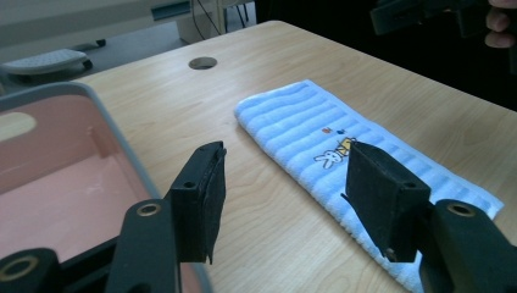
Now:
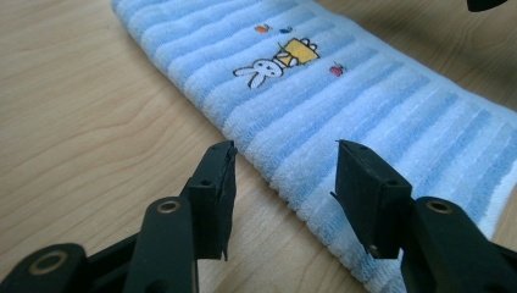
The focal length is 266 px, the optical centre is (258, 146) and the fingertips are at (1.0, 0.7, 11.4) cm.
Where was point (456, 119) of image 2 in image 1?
[447, 191]
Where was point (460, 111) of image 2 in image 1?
[450, 187]
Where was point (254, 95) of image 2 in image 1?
[328, 173]
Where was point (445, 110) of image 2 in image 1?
[441, 186]
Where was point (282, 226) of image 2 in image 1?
[346, 249]
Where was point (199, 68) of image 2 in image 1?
[294, 156]
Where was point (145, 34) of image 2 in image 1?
[259, 132]
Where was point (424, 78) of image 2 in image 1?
[428, 166]
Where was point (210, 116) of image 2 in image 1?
[303, 183]
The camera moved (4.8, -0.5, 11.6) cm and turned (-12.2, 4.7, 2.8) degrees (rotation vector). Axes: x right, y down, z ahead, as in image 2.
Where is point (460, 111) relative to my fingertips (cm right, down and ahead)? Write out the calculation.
Same point in image 1: (450, 187)
Lens distortion: small
Without the rotation = (450, 187) rotated by (12.2, -4.7, -2.8) degrees = (418, 121)
Parallax in x = 418 - 460 = -42 px
Pixels from centre = 418 - 258 = 160 px
Depth = (focal length · move right - pixels from centre · move ahead) / parallax = (266 · 4.8 - 160 · 11.6) / (-42) = (1276.8 - 1856) / (-42) = -579.2 / (-42) = 13.8 cm
Right of the camera = (x - centre x) · depth / focal length = (460 - 258) · 13.8 / 266 = 10.5 cm
Down from the camera = (y - centre y) · depth / focal length = (111 - 146) · 13.8 / 266 = -1.8 cm
Offset = (right, down, depth) - fingertips = (10.5, -1.8, 13.8) - (1.0, 0.7, 11.4) = (9.5, -2.5, 2.4) cm
Between the fingers? no
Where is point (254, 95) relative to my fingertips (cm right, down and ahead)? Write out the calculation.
Same point in image 1: (328, 173)
Lens distortion: small
Without the rotation = (328, 173) rotated by (12.2, -4.7, -2.8) degrees = (305, 113)
Parallax in x = 305 - 254 = 51 px
Pixels from centre = 305 - 258 = 47 px
Depth = (focal length · move right - pixels from centre · move ahead) / parallax = (266 · 4.8 - 47 · 11.6) / 51 = (1276.8 - 545.2) / 51 = 731.6 / 51 = 14.3 cm
Right of the camera = (x - centre x) · depth / focal length = (254 - 258) · 14.3 / 266 = -0.2 cm
Down from the camera = (y - centre y) · depth / focal length = (95 - 146) · 14.3 / 266 = -2.7 cm
Offset = (right, down, depth) - fingertips = (-0.2, -2.7, 14.3) - (1.0, 0.7, 11.4) = (-1.2, -3.4, 2.9) cm
Between the fingers? no
